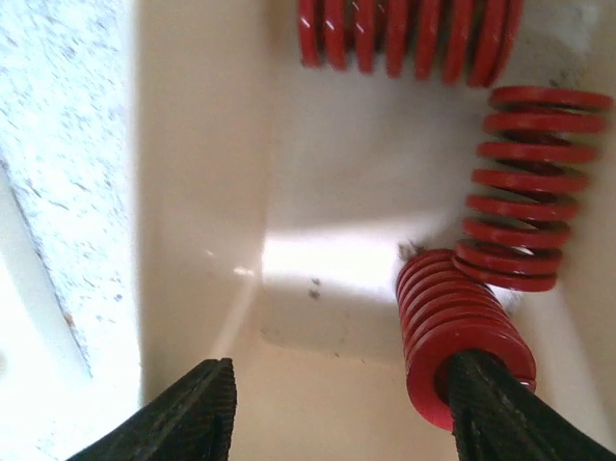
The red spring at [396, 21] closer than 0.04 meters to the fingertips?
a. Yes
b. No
b
